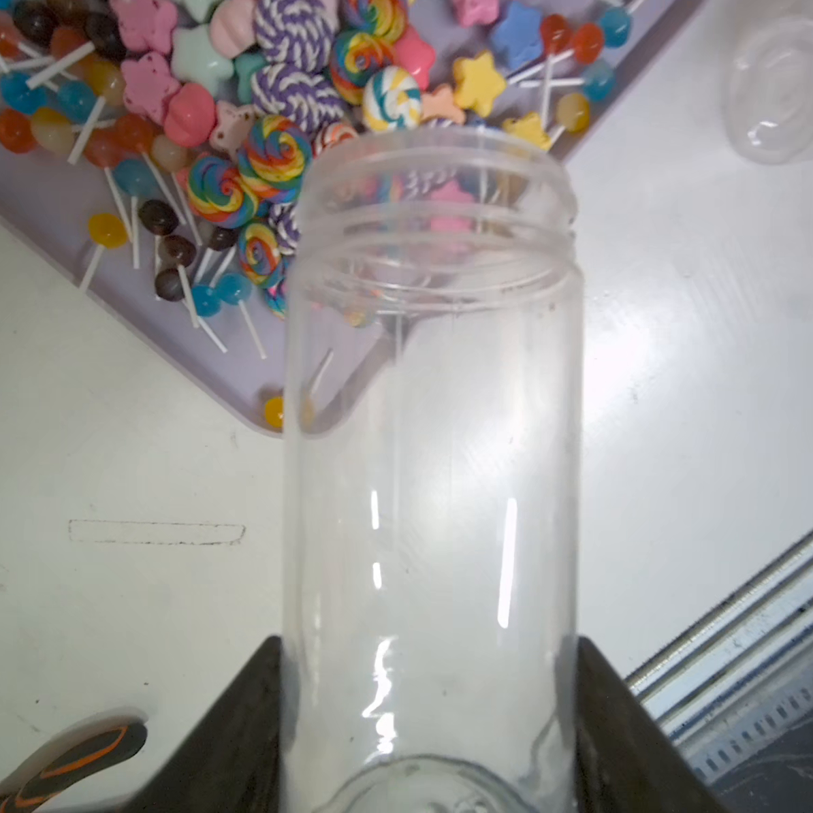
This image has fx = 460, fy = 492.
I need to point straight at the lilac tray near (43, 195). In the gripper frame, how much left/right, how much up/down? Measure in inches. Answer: Left: 6.7 inches, up: 2.9 inches.
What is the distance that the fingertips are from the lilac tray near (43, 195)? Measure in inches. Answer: ~9.5 inches.
